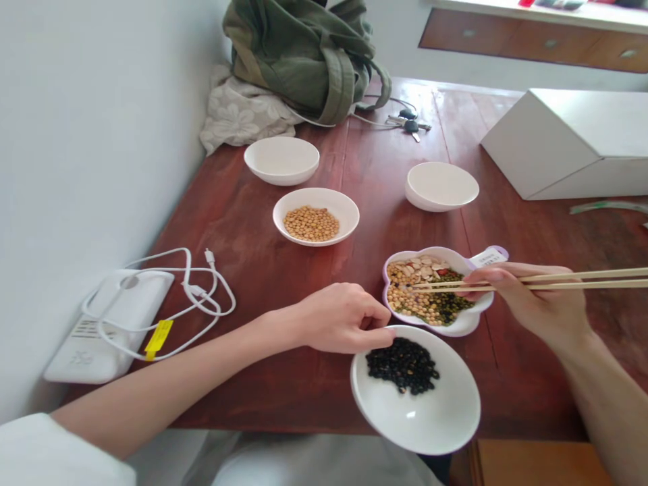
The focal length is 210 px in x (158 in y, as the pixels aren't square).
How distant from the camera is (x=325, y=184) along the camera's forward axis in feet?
1.295

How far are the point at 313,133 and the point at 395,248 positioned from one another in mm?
369

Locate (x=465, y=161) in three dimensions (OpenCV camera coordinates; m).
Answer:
(0.304, -0.233, 0.433)

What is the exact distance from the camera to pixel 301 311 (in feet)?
0.800

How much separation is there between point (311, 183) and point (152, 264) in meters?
0.294

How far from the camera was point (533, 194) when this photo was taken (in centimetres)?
36.1

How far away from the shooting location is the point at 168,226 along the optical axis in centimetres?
35.1

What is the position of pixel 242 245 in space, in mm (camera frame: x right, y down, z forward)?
(-122, 5, 331)

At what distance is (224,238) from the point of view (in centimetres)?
33.7

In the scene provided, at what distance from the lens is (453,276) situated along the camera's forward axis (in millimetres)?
293

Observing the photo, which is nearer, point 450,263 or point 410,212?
point 450,263

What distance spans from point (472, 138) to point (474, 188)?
0.280 meters

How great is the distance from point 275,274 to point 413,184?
277mm

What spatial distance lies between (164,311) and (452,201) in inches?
17.84

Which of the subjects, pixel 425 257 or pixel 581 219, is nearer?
pixel 425 257

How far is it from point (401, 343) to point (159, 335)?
273mm

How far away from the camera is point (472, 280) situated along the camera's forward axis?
22.2 centimetres

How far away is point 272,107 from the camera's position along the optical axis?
0.397 meters

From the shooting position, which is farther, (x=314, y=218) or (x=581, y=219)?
(x=581, y=219)

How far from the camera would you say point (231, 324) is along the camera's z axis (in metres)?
0.283

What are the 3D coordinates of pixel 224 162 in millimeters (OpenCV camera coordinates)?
(-187, -202, 414)
